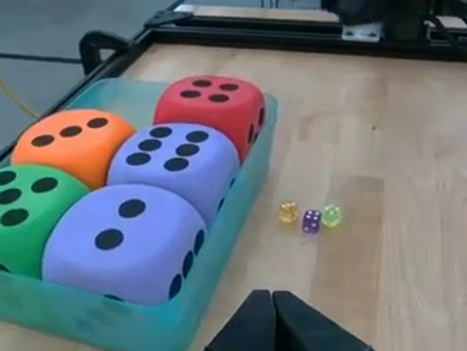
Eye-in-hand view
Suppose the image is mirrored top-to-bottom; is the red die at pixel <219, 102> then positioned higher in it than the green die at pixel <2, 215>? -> no
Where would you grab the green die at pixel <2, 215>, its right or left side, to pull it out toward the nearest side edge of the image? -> left
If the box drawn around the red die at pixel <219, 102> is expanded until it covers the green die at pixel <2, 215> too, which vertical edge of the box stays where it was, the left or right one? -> right
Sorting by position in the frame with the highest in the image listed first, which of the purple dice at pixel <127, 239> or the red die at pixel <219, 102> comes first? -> the red die
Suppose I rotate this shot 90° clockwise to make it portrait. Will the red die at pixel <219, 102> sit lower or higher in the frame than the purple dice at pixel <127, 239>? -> lower
